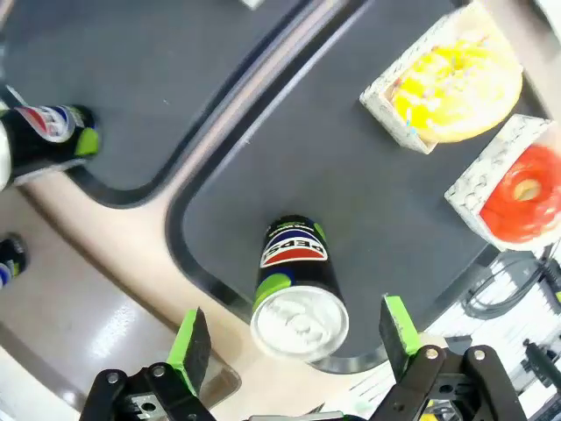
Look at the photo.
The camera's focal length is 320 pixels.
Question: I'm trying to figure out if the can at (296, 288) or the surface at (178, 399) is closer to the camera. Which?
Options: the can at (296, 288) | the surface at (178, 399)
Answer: the surface at (178, 399)

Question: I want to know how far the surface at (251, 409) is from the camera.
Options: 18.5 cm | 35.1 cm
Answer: 35.1 cm

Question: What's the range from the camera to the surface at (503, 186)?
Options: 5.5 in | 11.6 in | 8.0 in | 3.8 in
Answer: 8.0 in

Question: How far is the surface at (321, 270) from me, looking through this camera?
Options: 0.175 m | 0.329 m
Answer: 0.175 m

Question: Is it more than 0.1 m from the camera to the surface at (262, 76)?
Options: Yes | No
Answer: Yes

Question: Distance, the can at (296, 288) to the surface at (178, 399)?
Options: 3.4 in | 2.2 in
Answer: 3.4 in

